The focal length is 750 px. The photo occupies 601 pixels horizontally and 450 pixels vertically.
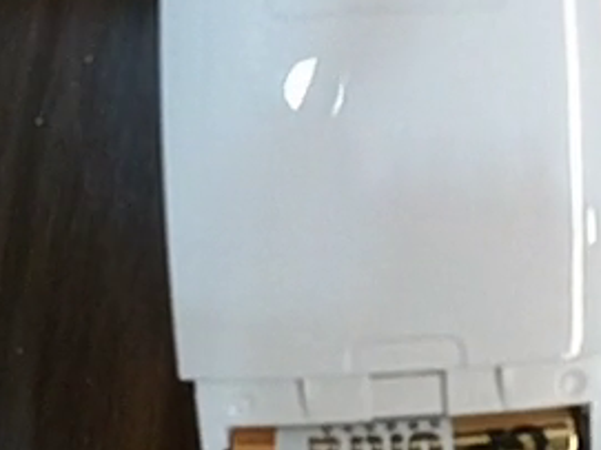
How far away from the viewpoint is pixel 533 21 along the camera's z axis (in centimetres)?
8.1

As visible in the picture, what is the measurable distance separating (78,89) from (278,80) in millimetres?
36

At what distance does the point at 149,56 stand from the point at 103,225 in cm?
2.5

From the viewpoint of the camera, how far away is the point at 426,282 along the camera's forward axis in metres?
0.084

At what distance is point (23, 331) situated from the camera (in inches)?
4.18

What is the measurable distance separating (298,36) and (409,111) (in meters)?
0.015

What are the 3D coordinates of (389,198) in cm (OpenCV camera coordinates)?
(1.0, -0.3, 8.4)

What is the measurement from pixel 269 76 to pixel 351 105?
0.010m

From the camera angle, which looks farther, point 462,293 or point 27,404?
point 27,404

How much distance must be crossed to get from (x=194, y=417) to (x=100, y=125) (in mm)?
43

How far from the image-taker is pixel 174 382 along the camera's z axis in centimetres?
10.4

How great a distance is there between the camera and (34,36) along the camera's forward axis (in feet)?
0.345

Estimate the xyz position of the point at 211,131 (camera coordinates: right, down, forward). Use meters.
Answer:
(-0.010, -0.011, 0.086)

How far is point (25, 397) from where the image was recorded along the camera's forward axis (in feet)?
0.349

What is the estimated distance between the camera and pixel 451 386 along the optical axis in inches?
3.33

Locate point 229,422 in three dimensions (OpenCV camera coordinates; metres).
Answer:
(-0.009, 0.024, 0.088)

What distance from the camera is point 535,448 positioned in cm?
8.4

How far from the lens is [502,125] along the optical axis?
82 millimetres

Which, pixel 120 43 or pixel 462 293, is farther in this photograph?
pixel 120 43

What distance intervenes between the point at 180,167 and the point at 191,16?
1.8 centimetres
